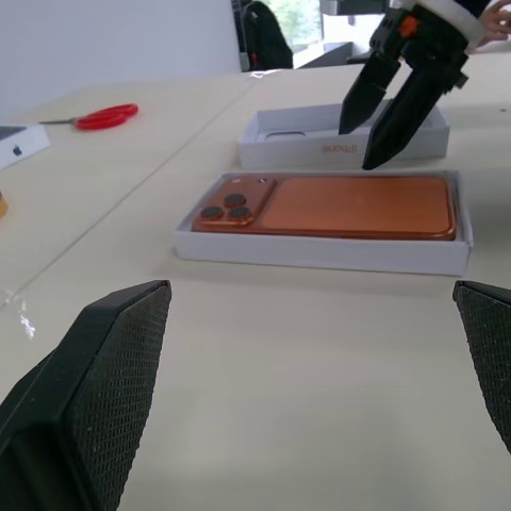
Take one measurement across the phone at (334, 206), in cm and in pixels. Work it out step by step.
Real size ≈ 15.9 cm
Opposite edges: (204, 204), (453, 208)
Size in the image = sqrt((453 - 204)^2 + (208 - 204)^2) = 249 px
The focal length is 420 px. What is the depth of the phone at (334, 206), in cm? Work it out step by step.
Distance = focal length * real size / size in the image = 420 * 15.9 / 249 = 26.8 cm
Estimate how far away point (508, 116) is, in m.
0.413
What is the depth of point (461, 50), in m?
0.267
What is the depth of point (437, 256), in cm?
22.3
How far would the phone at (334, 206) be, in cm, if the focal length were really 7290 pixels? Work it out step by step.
Distance = focal length * real size / size in the image = 7290 * 15.9 / 249 = 465.5 cm
